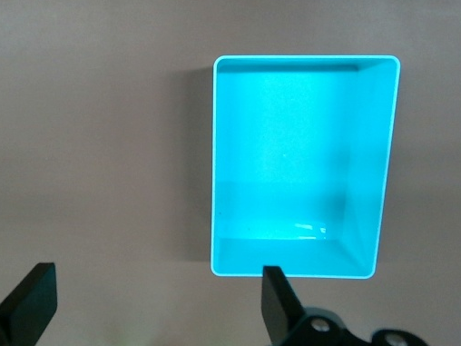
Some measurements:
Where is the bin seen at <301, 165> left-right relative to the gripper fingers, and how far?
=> right: 20 centimetres
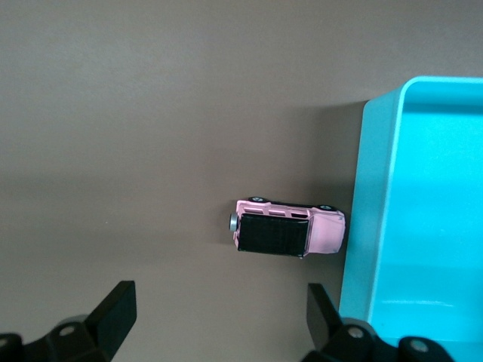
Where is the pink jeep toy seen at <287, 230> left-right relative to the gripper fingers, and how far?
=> right: 5 centimetres
